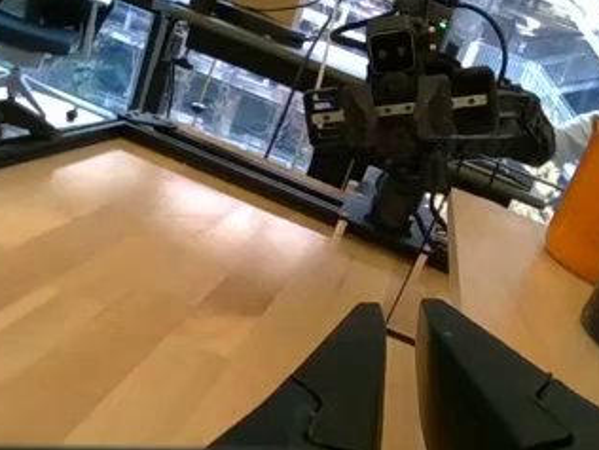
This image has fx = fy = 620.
Is point (x=110, y=90) more in the foreground than point (x=160, y=407)? (Y/N)
N

Give me the depth of point (x=313, y=16). [meters]
about 1.29m

Compared with point (x=29, y=78), is point (x=505, y=234) farther from the camera? (Y/N)
N

Less than 0.9m between the lens and point (x=230, y=363)? (Y/N)
Y

How far is point (x=313, y=16) located from point (x=505, y=234), in meters?
about 0.98m

How distant is point (x=110, y=90) from point (x=160, y=407), in meters?
about 3.30m

